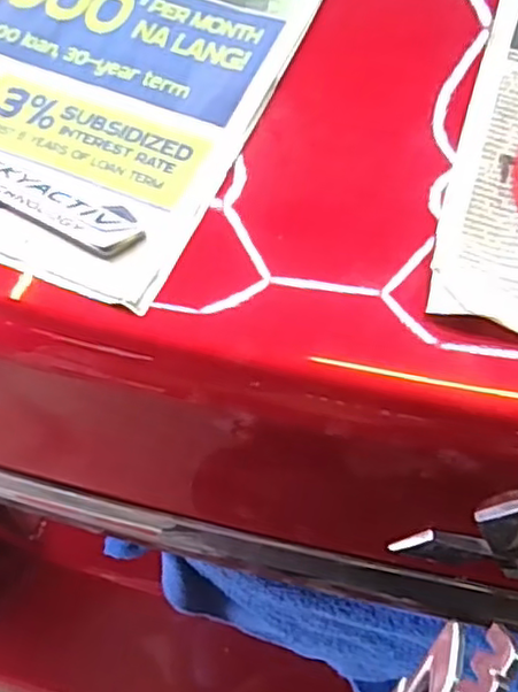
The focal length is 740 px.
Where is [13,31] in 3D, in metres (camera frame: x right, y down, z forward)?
(-0.138, -0.176, 0.414)

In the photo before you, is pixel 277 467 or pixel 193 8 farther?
pixel 277 467

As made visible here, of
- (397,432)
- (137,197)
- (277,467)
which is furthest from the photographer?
(277,467)

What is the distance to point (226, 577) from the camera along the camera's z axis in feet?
1.80

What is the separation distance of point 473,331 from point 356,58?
0.17 meters

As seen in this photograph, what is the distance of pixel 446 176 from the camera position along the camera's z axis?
359 mm

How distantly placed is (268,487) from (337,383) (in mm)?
578

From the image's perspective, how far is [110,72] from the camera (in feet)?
1.30

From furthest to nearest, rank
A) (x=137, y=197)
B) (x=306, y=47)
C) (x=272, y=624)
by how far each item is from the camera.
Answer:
(x=272, y=624) → (x=306, y=47) → (x=137, y=197)

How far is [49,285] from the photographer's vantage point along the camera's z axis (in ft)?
1.07

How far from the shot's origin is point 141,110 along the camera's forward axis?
0.38m

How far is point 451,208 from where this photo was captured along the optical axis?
1.143 feet

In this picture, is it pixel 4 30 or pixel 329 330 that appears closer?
pixel 329 330

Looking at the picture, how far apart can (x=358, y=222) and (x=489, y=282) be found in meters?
0.07

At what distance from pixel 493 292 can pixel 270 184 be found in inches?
4.53

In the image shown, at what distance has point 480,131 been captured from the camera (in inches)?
14.55

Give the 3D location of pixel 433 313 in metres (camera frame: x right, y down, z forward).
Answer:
(0.075, -0.014, 0.321)

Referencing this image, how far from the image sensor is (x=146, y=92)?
0.39 meters

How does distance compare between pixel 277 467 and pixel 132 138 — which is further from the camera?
pixel 277 467

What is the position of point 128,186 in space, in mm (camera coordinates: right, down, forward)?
(-64, -78, 360)

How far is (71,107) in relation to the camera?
1.270ft

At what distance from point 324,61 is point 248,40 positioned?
0.142 ft

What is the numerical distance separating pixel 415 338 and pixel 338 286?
0.133ft
